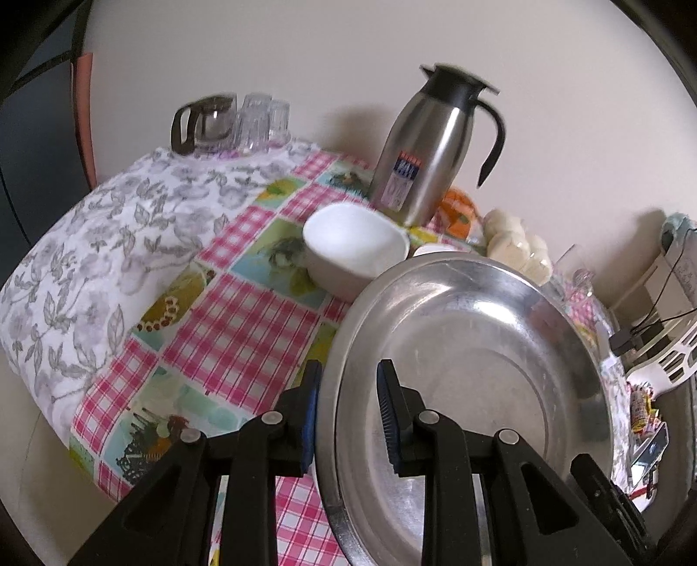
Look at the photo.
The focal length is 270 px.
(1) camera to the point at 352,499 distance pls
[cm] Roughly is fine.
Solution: 9 centimetres.
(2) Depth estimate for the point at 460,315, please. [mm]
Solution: 173 millimetres.
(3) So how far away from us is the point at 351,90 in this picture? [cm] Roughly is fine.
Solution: 45 centimetres.
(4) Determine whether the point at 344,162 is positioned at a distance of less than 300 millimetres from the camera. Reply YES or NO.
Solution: NO.
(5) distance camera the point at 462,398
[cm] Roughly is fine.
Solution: 15 centimetres.
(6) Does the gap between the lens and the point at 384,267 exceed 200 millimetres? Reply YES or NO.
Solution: YES.
